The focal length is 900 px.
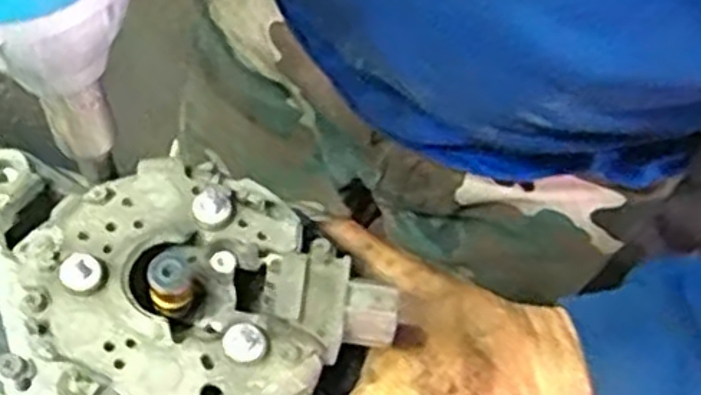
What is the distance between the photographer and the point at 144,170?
316 mm

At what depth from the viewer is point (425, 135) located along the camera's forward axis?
1.541ft

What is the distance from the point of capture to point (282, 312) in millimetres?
289

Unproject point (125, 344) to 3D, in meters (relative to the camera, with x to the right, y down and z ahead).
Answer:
(-0.073, 0.047, 0.281)

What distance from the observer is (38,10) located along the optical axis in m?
0.224

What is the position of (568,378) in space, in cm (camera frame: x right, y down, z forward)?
(7.8, 6.6, 33.2)

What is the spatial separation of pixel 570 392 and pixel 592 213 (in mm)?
197

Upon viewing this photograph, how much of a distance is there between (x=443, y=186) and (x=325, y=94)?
88 millimetres

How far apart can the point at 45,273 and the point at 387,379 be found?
12.3 cm

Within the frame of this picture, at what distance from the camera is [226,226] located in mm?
308

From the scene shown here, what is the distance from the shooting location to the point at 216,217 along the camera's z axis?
1.001 feet

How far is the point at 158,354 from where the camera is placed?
0.922ft

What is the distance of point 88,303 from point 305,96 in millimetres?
294

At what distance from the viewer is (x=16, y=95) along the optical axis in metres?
1.426

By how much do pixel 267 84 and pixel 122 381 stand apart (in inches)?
13.13

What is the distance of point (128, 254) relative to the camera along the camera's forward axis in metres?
0.295

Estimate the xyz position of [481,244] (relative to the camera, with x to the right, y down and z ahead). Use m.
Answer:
(0.081, 0.031, 0.581)
